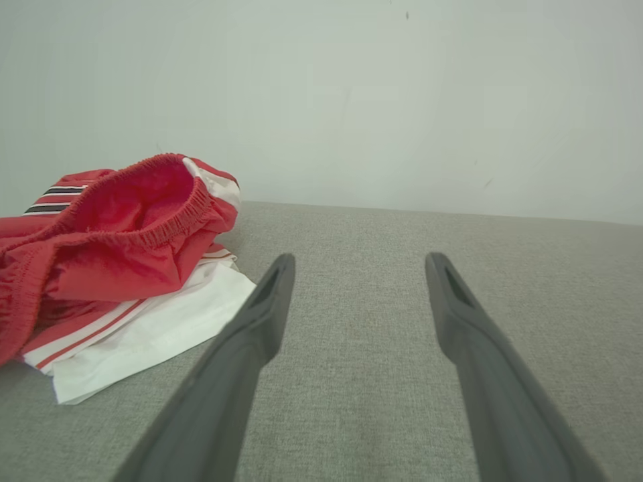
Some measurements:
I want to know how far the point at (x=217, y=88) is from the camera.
Around 0.541 m.
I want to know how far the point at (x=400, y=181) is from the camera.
Around 0.582 m.
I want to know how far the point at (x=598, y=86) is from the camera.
Around 0.472 m.
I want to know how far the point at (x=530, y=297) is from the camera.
Around 0.259 m.
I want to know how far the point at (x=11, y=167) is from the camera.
Around 0.644 m.
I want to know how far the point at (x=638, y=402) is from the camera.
Around 0.175 m.
